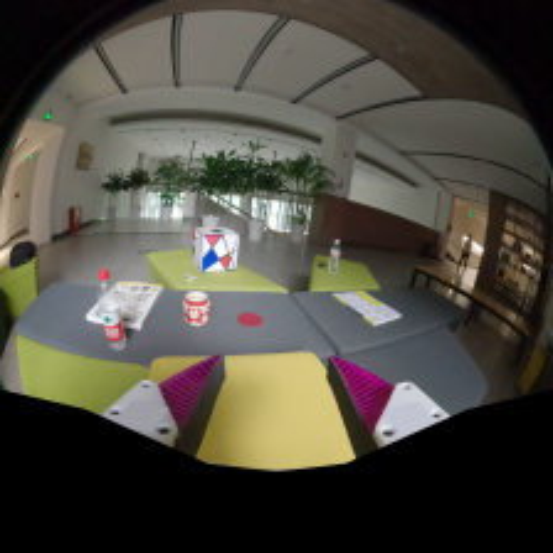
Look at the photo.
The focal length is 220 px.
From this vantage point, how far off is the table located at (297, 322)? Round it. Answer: 0.8m.
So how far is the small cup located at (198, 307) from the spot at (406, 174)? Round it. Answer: 8.7m.
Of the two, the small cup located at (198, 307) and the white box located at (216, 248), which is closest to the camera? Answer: The small cup.
